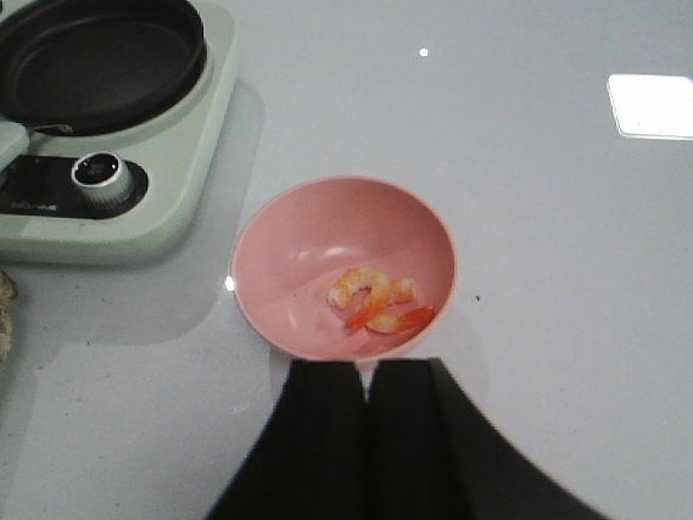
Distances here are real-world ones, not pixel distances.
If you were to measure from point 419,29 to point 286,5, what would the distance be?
138mm

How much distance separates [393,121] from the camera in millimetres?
506

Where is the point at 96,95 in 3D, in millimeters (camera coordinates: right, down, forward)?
(-186, -122, 449)

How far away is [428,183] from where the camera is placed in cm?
46.6

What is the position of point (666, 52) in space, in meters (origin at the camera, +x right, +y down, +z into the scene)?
(0.294, -0.190, 0.546)

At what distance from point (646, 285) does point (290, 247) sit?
243mm

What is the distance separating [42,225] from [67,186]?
0.102ft

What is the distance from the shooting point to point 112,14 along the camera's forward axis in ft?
1.635

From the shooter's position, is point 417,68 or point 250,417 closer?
point 250,417

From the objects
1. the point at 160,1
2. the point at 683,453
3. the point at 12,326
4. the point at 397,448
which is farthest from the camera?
the point at 160,1

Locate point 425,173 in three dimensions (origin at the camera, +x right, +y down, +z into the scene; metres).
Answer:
(0.063, -0.069, 0.472)

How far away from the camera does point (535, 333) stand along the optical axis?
392mm

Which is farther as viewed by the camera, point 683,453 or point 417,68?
point 417,68

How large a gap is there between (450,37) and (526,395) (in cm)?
35.7

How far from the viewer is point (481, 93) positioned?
523 millimetres

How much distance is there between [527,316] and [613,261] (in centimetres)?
7.9

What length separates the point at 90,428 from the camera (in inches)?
14.41

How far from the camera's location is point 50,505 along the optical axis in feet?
1.122

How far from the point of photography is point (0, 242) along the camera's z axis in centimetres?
38.2

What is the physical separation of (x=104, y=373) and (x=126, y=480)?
0.233ft

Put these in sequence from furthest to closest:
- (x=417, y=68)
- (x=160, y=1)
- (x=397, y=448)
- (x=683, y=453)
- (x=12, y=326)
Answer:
(x=417, y=68) → (x=160, y=1) → (x=12, y=326) → (x=683, y=453) → (x=397, y=448)

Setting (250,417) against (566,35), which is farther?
(566,35)

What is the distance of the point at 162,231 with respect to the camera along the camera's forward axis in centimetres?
38.3
